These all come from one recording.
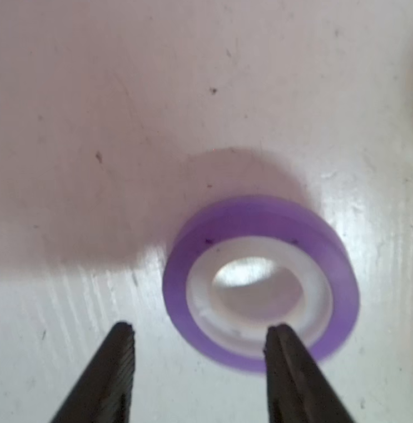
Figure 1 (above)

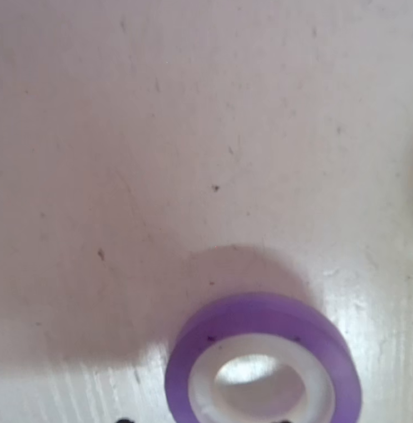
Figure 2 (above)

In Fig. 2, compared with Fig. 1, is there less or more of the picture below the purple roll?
less

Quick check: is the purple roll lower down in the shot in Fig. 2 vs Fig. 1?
yes

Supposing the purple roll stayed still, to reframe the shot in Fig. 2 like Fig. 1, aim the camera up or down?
down

